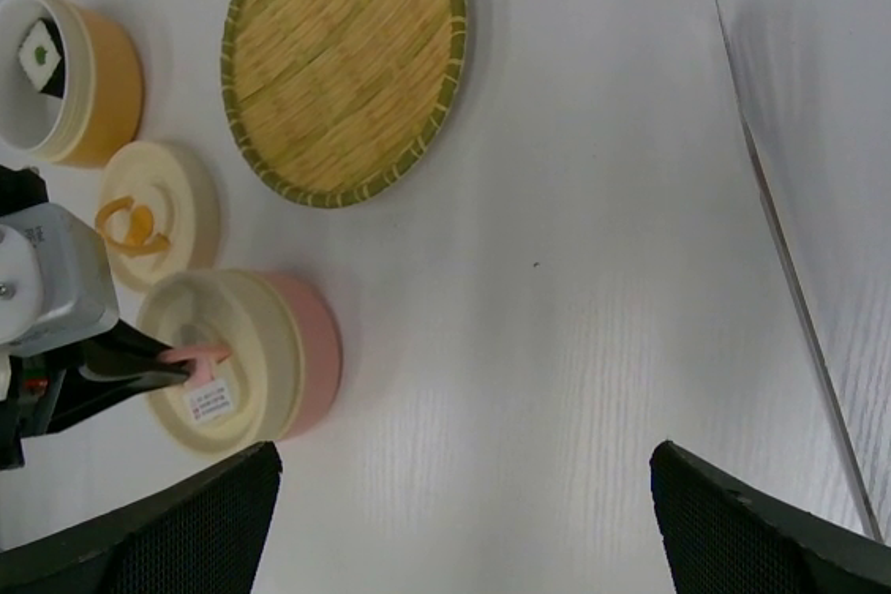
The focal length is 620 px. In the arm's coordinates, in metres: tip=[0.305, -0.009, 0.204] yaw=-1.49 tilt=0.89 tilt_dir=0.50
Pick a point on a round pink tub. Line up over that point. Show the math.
Round pink tub: pixel (315, 356)
Going straight down, the gripper lands at: (629, 381)
Error right in the image ≈ -0.186 m
Error up in the image ≈ 0.008 m
Image right, in the arm's axes = (cos(yaw), sin(yaw)) = (cos(-1.49), sin(-1.49)) = (0.081, -0.997)
Image up, in the arm's axes = (-sin(yaw), cos(yaw)) = (0.997, 0.081)
Move = error right × image right + error up × image up = -0.186 × (0.081, -0.997) + 0.008 × (0.997, 0.081) = (-0.007, 0.186) m
Target = tip + move = (0.305, -0.009) + (-0.007, 0.186) = (0.298, 0.177) m
Length of the move = √((-0.007)² + 0.186²) = 0.186 m
Lined up before the move (within 0.02 m)? 0.186 ≥ 0.02, so no
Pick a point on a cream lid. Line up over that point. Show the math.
Cream lid: pixel (225, 379)
Going straight down, the gripper lands at: (629, 381)
Error right in the image ≈ -0.219 m
Error up in the image ≈ -0.005 m
Image right, in the arm's axes = (cos(yaw), sin(yaw)) = (cos(-1.49), sin(-1.49)) = (0.081, -0.997)
Image up, in the arm's axes = (-sin(yaw), cos(yaw)) = (0.997, 0.081)
Move = error right × image right + error up × image up = -0.219 × (0.081, -0.997) + (-0.005) × (0.997, 0.081) = (-0.023, 0.218) m
Target = tip + move = (0.305, -0.009) + (-0.023, 0.218) = (0.282, 0.209) m
Length of the move = √((-0.023)² + 0.218²) = 0.219 m
Lined up before the move (within 0.02 m)? 0.219 ≥ 0.02, so no
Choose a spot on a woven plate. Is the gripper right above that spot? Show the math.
Woven plate: pixel (351, 79)
Going straight down, the gripper lands at: (629, 381)
Error right in the image ≈ -0.168 m
Error up in the image ≈ 0.174 m
Image right, in the arm's axes = (cos(yaw), sin(yaw)) = (cos(-1.49), sin(-1.49)) = (0.081, -0.997)
Image up, in the arm's axes = (-sin(yaw), cos(yaw)) = (0.997, 0.081)
Move = error right × image right + error up × image up = -0.168 × (0.081, -0.997) + 0.174 × (0.997, 0.081) = (0.160, 0.182) m
Target = tip + move = (0.305, -0.009) + (0.160, 0.182) = (0.465, 0.173) m
Length of the move = √(0.160² + 0.182²) = 0.242 m
Lined up (within 0.02 m)? 0.242 ≥ 0.02, so no
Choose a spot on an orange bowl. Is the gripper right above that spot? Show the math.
Orange bowl: pixel (100, 71)
Going straight down, the gripper lands at: (629, 381)
Error right in the image ≈ -0.366 m
Error up in the image ≈ 0.202 m
Image right, in the arm's axes = (cos(yaw), sin(yaw)) = (cos(-1.49), sin(-1.49)) = (0.081, -0.997)
Image up, in the arm's axes = (-sin(yaw), cos(yaw)) = (0.997, 0.081)
Move = error right × image right + error up × image up = -0.366 × (0.081, -0.997) + 0.202 × (0.997, 0.081) = (0.172, 0.381) m
Target = tip + move = (0.305, -0.009) + (0.172, 0.381) = (0.477, 0.372) m
Length of the move = √(0.172² + 0.381²) = 0.418 m
Lined up (within 0.02 m)? 0.418 ≥ 0.02, so no
